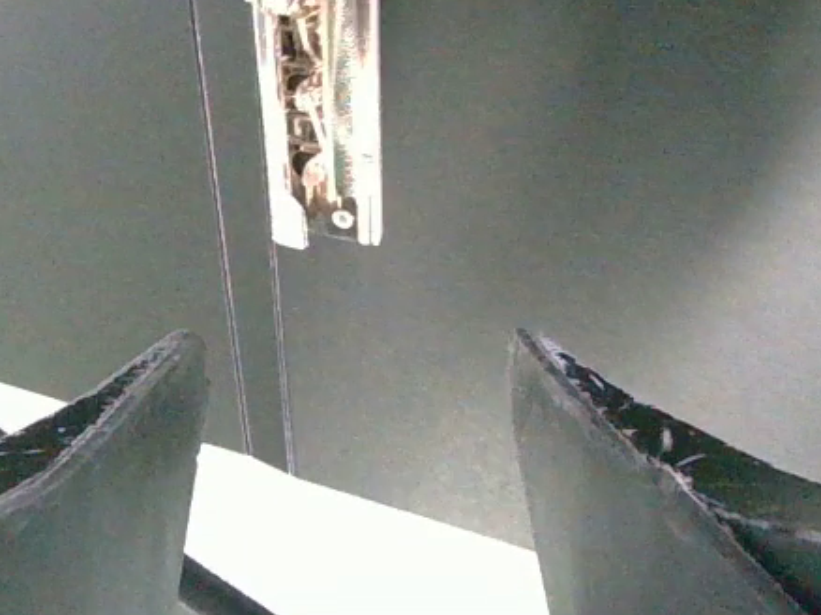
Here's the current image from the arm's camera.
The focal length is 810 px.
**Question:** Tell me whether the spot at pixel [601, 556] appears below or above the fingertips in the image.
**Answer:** below

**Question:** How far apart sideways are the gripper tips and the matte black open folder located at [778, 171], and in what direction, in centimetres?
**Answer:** 9.1 cm to the right

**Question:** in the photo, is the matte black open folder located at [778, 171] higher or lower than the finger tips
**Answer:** higher

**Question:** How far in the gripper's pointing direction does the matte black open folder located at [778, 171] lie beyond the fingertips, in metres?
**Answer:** 0.042 m

